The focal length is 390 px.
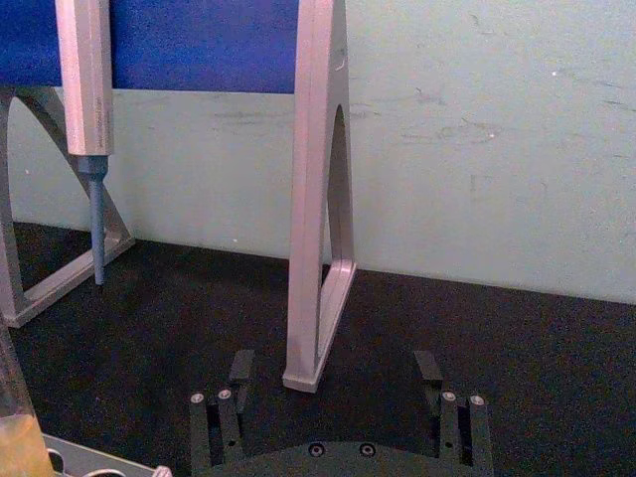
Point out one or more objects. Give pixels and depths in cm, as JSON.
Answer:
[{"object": "tube", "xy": [15, 432], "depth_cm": 16.0}]

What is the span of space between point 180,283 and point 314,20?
0.29 m

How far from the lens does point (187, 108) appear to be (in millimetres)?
407

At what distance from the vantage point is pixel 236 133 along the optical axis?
0.41 meters

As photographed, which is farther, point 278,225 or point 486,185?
point 278,225

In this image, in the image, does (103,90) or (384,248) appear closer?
(103,90)

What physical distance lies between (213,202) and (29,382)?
9.44 inches

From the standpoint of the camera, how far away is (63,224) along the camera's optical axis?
1.744 ft

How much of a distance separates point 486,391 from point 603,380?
0.09 metres

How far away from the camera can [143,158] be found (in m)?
0.45

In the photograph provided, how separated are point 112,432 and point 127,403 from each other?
0.077ft

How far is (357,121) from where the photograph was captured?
0.37 meters

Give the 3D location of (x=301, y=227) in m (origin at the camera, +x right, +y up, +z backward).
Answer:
(-0.009, 0.008, -0.259)

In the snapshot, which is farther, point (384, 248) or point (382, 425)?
point (384, 248)

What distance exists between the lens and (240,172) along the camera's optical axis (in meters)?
0.42

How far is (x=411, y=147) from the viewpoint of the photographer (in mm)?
365

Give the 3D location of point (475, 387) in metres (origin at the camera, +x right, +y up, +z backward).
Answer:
(0.119, -0.111, -0.290)

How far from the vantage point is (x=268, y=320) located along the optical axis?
36.1 cm
